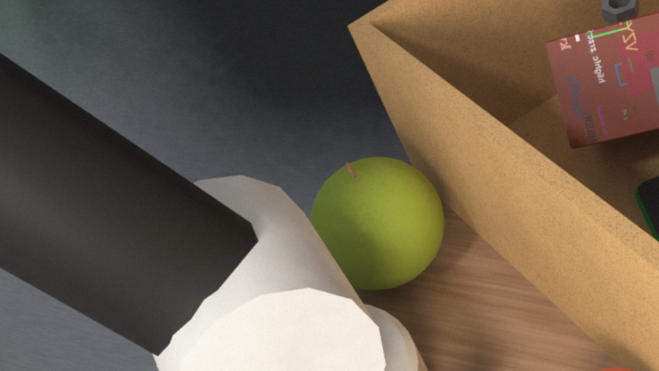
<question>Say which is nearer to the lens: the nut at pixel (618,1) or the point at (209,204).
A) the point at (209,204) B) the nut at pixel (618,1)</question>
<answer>A)</answer>
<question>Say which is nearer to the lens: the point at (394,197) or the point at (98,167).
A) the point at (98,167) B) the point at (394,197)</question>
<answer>A)</answer>
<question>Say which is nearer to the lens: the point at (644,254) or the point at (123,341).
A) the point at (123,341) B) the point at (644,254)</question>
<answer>B)</answer>
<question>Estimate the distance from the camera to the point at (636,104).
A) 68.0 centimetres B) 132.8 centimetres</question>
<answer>A)</answer>
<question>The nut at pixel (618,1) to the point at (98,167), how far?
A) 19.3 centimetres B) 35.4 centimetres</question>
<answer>B)</answer>
